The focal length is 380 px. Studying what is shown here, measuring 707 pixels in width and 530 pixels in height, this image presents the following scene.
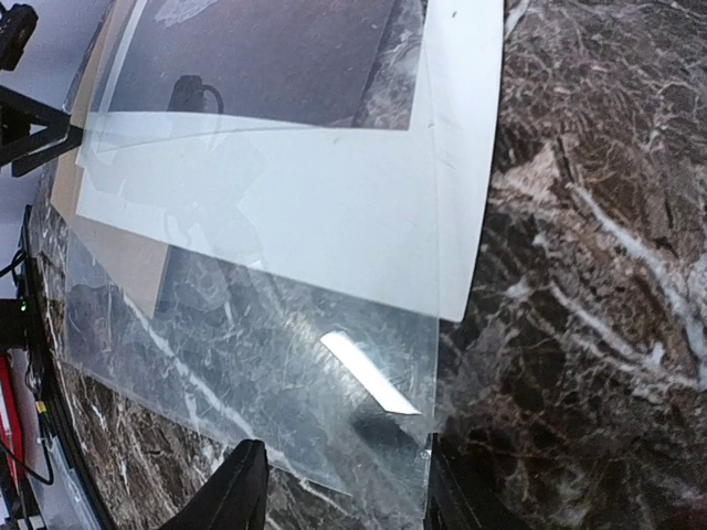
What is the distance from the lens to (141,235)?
0.603 ft

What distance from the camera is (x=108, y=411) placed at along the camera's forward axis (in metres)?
0.21

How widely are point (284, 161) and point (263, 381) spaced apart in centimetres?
7.9

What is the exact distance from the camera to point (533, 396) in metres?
0.08

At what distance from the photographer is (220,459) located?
146 millimetres

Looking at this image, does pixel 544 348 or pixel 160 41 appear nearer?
pixel 544 348

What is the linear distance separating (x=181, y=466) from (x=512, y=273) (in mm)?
177

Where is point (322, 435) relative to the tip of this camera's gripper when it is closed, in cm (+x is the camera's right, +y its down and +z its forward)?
(-0.7, 0.4, 2.4)

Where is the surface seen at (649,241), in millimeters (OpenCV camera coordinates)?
(72, -6, 69)

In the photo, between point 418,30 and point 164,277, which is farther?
point 164,277

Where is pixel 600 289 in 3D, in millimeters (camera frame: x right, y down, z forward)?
(61, 6, 76)

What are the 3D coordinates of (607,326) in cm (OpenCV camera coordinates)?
(6.3, 1.4, 7.4)

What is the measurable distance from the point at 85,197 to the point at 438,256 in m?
0.27

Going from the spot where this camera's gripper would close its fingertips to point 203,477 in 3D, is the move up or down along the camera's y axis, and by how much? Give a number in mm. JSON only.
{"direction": "down", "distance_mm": 49}

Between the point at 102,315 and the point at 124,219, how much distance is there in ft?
0.24

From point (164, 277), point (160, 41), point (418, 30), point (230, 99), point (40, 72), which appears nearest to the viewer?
point (418, 30)

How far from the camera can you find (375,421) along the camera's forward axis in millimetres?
107

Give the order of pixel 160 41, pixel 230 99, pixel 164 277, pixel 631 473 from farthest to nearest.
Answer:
pixel 160 41 > pixel 164 277 > pixel 230 99 > pixel 631 473

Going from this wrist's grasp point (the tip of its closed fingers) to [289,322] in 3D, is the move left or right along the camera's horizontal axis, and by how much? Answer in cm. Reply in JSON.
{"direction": "left", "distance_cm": 1.8}

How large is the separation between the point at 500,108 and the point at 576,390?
7.5 cm

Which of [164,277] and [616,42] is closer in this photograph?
[616,42]

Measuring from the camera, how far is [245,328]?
0.14m

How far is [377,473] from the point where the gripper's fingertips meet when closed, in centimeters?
1.9

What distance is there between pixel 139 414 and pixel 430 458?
17.4 cm

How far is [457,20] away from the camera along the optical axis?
9.7 centimetres

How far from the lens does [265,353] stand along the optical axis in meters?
0.13

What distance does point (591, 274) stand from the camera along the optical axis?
77 millimetres
